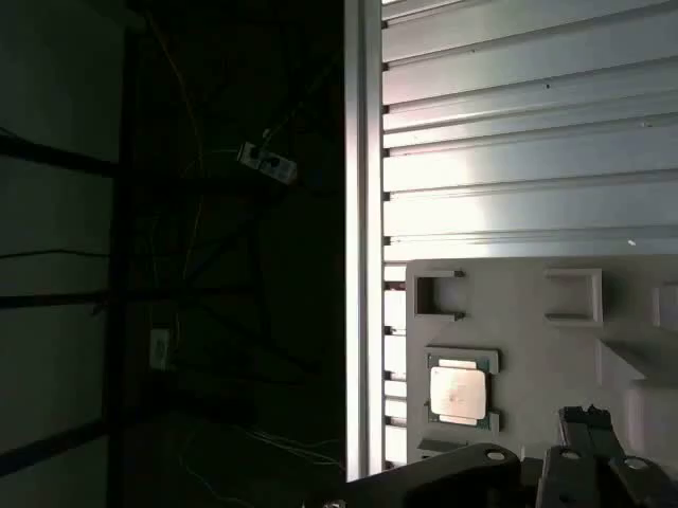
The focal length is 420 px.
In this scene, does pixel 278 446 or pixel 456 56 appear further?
pixel 278 446

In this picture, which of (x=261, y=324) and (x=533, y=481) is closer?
(x=533, y=481)

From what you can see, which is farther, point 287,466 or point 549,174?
point 287,466

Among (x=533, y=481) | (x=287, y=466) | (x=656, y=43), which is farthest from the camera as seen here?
(x=287, y=466)

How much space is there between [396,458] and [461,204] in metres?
0.208

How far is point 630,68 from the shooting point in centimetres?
28.9

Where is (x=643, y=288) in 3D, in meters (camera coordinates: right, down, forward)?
(0.206, 0.018, 0.280)

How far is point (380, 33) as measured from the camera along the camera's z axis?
1.151ft

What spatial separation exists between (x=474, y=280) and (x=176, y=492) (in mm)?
1441

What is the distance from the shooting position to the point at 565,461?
0.319ft

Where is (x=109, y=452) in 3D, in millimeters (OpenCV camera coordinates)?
(-794, 665, 1451)

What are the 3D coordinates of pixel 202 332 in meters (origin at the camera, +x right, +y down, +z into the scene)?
(-0.430, 0.227, 1.343)

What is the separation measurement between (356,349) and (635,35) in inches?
11.96

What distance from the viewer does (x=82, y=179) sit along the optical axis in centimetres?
140.6

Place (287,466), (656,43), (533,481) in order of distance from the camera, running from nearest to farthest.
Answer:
(533,481) → (656,43) → (287,466)

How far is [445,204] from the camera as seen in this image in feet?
1.083

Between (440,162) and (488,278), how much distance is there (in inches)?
3.90

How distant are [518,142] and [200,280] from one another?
46.93 inches

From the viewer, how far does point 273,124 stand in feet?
4.151

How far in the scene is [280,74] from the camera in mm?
1264

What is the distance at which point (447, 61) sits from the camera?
13.09 inches

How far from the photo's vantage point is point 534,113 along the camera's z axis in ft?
1.018

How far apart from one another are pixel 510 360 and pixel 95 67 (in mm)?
1636
